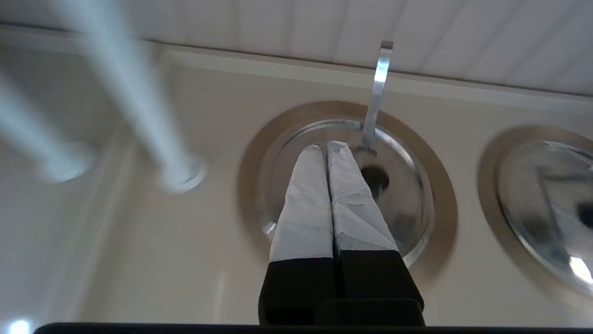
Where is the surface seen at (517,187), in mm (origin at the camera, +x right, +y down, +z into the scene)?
(337, 25, 456)

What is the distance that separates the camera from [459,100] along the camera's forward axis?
53.3 cm

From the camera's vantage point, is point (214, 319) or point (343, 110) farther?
point (343, 110)

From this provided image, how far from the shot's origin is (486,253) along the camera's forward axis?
403mm

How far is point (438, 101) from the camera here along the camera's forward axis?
1.734ft

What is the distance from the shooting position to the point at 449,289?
0.376 m

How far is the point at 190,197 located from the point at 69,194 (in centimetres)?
15.0

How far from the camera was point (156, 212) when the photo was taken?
383mm

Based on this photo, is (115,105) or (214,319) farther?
(115,105)

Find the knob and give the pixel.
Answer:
(374, 179)

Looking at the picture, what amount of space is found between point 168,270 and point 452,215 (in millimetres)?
383

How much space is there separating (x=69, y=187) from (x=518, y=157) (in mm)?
663

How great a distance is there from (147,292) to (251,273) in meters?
0.118

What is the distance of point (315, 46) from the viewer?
48.9 centimetres

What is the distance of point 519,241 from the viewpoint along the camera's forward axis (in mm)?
415

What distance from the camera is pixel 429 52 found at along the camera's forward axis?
1.598 feet

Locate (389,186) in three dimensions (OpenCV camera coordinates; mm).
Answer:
(136, 22, 441)

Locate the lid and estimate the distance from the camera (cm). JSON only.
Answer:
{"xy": [402, 204], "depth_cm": 42.9}
